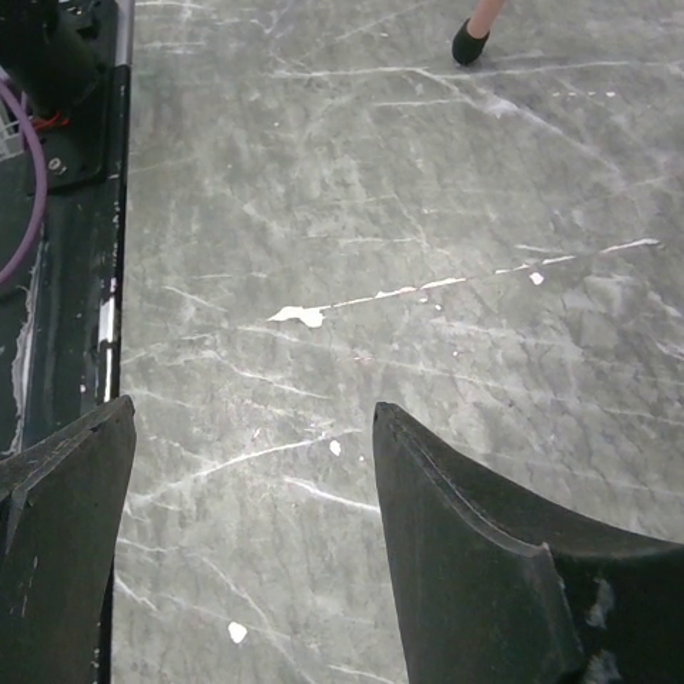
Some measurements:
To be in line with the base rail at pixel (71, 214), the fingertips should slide fifteen centimetres to the left.
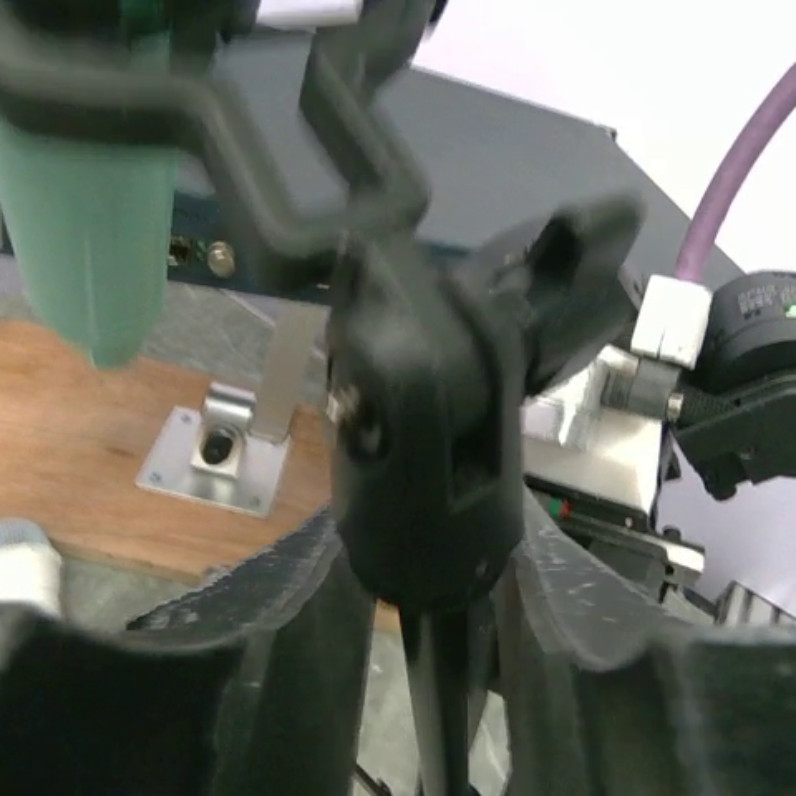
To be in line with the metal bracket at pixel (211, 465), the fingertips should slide nineteen centimetres to the left.
